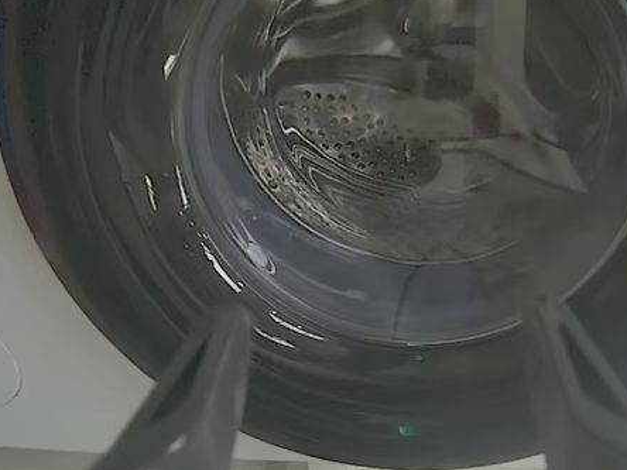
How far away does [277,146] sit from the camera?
0.510 m

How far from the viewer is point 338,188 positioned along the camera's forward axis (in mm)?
515

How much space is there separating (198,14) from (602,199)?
0.920 feet

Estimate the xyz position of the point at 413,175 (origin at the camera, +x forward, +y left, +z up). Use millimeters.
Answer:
(495, -71, 42)

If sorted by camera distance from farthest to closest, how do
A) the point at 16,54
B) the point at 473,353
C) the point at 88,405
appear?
the point at 88,405 > the point at 473,353 > the point at 16,54

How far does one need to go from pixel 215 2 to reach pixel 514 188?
22.7cm

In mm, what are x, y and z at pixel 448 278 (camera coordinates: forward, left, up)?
(514, -101, -33)

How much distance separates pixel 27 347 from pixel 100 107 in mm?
256

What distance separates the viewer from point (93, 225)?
0.471 metres

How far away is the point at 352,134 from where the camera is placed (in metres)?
0.493

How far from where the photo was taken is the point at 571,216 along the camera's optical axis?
461 mm

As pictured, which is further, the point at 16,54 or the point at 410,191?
the point at 410,191

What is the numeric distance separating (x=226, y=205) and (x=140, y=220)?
2.49 inches

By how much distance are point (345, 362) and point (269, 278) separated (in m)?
0.084

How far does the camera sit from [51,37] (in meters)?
0.423

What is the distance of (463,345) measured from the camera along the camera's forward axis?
19.71 inches

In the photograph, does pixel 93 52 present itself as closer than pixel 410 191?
Yes

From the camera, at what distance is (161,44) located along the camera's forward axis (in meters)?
0.437

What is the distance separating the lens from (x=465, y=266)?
1.667ft

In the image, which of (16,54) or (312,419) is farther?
(312,419)

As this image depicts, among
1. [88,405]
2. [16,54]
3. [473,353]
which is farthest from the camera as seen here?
[88,405]

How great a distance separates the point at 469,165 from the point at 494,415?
0.186m

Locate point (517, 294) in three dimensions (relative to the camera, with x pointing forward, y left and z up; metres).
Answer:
(0.488, -0.147, -0.043)
